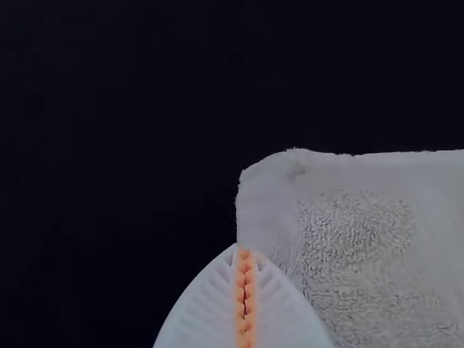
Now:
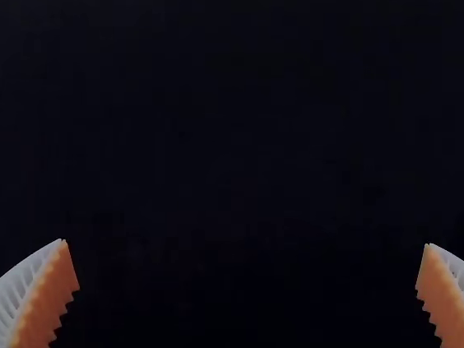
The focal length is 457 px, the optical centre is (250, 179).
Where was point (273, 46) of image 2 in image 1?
[247, 10]
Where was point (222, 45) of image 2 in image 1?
[190, 17]
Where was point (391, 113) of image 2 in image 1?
[390, 70]
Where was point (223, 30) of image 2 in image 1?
[190, 0]
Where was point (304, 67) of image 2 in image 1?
[285, 28]
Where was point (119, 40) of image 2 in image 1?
[78, 30]
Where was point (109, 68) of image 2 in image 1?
[70, 64]
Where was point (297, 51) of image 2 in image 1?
[275, 12]
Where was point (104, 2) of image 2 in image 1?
out of view
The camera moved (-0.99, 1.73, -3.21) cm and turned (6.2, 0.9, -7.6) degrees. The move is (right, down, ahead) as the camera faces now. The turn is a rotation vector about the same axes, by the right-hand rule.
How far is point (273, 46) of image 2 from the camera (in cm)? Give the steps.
Same point in image 1: (247, 10)
Lens distortion: too large to triangulate
Depth ≈ 29.9 cm
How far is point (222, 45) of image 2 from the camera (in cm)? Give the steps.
Same point in image 1: (190, 17)
Lens distortion: too large to triangulate
Depth ≈ 29.7 cm
